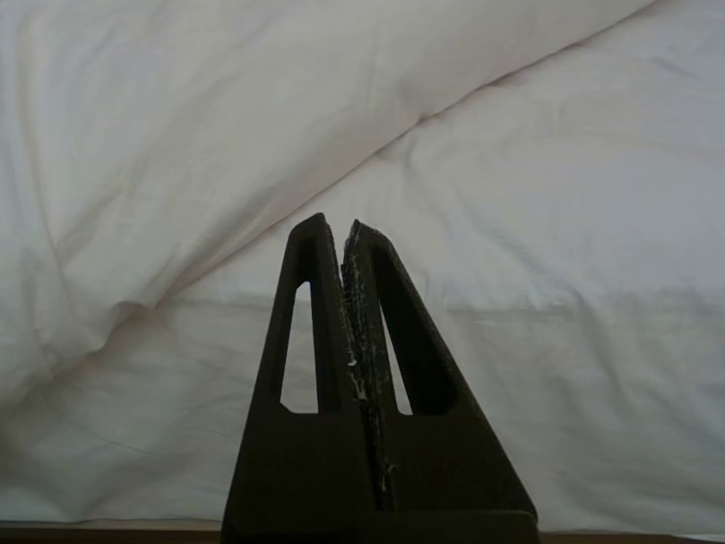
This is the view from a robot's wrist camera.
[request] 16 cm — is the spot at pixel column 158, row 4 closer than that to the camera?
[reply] no
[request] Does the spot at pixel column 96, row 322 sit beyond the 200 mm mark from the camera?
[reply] yes
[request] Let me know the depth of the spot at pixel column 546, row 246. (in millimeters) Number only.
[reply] 376
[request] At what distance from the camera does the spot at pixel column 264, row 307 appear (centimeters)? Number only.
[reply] 35.2
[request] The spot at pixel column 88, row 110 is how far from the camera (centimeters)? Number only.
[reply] 32.1
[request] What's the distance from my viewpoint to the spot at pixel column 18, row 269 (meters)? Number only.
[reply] 0.285
